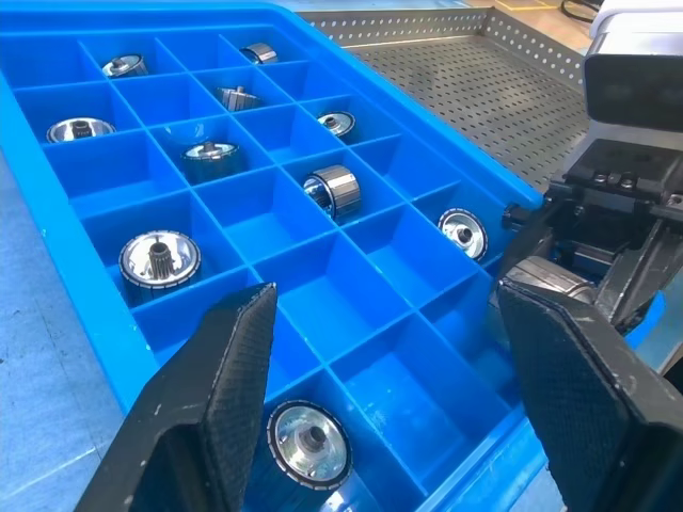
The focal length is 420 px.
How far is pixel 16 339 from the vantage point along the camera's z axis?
17.1cm

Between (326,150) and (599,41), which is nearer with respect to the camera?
(599,41)

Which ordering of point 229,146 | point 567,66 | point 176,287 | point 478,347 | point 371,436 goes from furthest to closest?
1. point 567,66
2. point 229,146
3. point 478,347
4. point 176,287
5. point 371,436

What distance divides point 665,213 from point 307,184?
0.174 m

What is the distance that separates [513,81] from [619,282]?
0.455 meters

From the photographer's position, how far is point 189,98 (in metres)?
0.289

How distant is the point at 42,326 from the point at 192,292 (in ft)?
0.229

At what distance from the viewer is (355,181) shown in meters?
0.251

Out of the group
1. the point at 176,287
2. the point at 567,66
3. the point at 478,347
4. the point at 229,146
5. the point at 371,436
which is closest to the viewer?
the point at 371,436

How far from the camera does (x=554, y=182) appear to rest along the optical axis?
19.1cm

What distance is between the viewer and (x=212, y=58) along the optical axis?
333mm

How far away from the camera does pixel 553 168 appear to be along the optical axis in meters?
0.391

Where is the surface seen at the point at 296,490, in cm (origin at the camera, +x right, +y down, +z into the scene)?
(-1.6, 7.6, 13.7)

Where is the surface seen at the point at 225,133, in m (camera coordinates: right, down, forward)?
(-0.075, -0.080, 0.265)

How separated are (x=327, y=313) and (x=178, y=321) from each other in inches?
2.89

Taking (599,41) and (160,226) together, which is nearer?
(599,41)

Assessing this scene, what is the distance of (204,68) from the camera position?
33.1cm

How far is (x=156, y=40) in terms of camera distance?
0.300 metres

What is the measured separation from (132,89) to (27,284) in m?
0.142

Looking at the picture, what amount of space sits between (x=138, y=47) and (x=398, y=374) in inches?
11.32

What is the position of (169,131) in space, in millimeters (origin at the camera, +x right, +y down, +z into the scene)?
(-101, -74, 241)

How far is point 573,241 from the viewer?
0.188m
